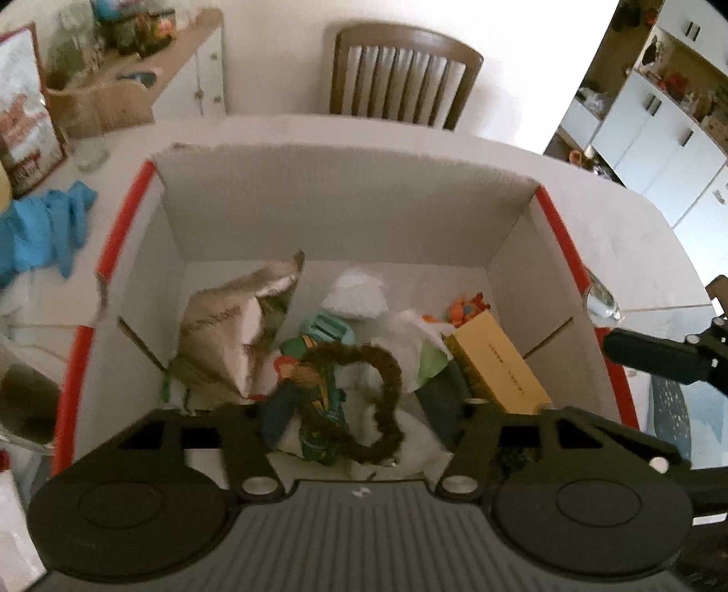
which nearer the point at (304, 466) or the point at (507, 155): The point at (304, 466).
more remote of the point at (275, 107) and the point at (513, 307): The point at (275, 107).
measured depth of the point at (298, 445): 18 cm.
